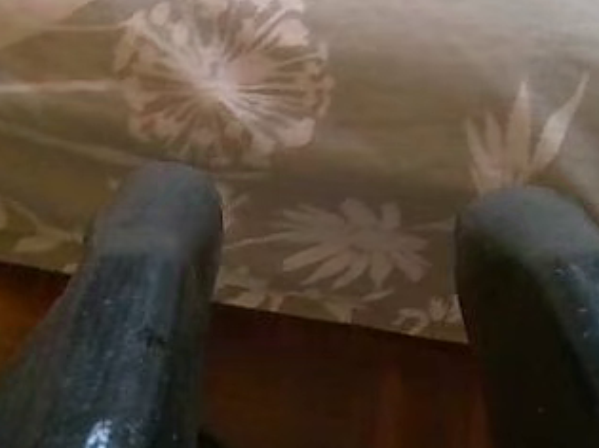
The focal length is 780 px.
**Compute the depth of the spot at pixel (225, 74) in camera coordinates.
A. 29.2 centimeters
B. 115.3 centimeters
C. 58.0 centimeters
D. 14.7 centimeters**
A. 29.2 centimeters

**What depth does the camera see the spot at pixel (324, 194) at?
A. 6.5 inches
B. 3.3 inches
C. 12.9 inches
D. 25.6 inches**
C. 12.9 inches

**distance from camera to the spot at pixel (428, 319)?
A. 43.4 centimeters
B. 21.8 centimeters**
A. 43.4 centimeters

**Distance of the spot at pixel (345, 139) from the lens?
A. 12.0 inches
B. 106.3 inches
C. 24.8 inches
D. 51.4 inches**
A. 12.0 inches

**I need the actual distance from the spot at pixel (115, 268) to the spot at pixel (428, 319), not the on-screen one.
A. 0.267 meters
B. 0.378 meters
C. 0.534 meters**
B. 0.378 meters

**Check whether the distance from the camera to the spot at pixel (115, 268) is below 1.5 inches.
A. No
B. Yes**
A. No

